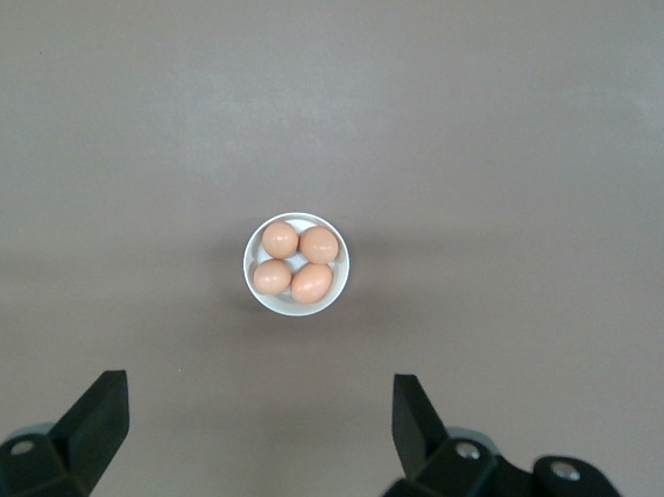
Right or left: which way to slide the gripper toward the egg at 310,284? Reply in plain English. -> The lateral correction needed for the egg at 310,284 is to the right.
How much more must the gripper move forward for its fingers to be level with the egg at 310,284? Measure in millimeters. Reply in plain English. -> In the pointing direction, the distance still to close between the jaws and the egg at 310,284 is 341 mm.
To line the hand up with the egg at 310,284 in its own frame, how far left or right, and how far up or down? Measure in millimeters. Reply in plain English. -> The sideways and vertical offset from the gripper's axis to the egg at 310,284 is 32 mm to the right and 53 mm down.
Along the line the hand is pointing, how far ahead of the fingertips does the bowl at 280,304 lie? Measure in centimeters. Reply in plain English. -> To be level with the bowl at 280,304, the gripper must still advance 35.2 cm.
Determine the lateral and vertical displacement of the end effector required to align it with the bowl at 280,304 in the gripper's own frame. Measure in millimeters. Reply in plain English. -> To line the gripper up with the bowl at 280,304 in its own frame, it should move 2 mm to the left and 80 mm down.
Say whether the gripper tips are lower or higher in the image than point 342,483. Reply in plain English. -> The gripper tips are higher in the image.
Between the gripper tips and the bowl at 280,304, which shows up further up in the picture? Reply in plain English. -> The bowl at 280,304 is further up in the picture.
